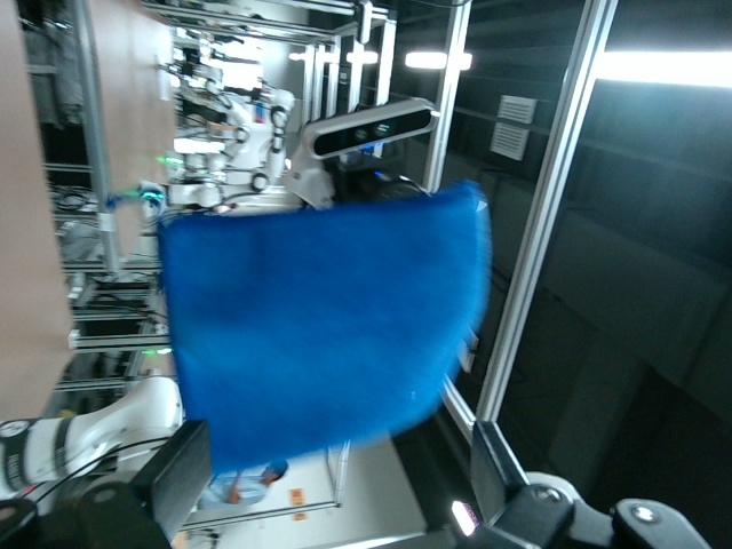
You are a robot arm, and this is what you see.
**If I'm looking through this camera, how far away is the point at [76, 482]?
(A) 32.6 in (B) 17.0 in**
A

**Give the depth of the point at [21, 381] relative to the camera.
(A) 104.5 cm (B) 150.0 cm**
A

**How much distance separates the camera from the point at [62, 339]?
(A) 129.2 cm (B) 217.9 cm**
A

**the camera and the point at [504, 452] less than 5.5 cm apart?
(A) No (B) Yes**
A

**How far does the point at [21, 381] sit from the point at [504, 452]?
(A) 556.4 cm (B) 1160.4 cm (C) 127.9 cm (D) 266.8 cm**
C

